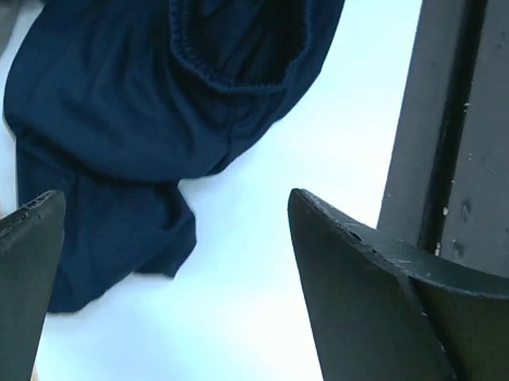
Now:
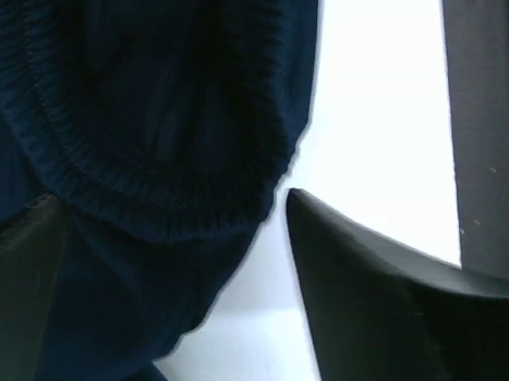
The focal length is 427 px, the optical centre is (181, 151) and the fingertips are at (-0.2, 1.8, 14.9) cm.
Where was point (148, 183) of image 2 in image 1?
[220, 77]
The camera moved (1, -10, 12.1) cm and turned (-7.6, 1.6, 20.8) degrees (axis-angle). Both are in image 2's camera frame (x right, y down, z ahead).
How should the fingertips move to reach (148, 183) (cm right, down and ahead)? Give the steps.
Match in image 1: (220, 77)
Lens distortion: small
Without the rotation = (220, 77) rotated by (7.6, -1.6, -20.8) degrees = (169, 11)
Shift in y = 11 - 183 = -172 px
Pixels from centre = 11 - 151 = -140 px
Depth = (focal length × move down - pixels from centre × move ahead) / shift = (427 × (-10) - (-140) × 12.1) / (-172) = (-4270 - (-1694)) / (-172) = -2576 / (-172) = 15.0 cm
Right of the camera = (x - centre x) × depth / focal length = (148 - 181) × 15.0 / 427 = -1.2 cm
Down from the camera = (y - centre y) × depth / focal length = (183 - 151) × 15.0 / 427 = 1.1 cm
From the fingertips = (right, down, depth) - fingertips = (-1.2, 1.1, 15.0) - (-0.2, 1.8, 14.9) = (-1.0, -0.7, 0.1) cm
Would the fingertips close on that exact spot? maybe
